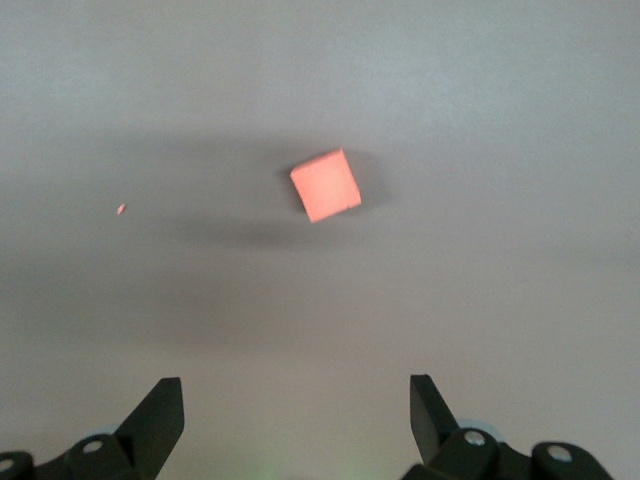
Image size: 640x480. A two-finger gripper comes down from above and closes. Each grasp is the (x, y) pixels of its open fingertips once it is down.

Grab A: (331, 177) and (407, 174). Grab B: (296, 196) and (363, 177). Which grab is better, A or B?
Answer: B

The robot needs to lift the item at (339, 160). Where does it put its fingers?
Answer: [[295, 195], [360, 168]]

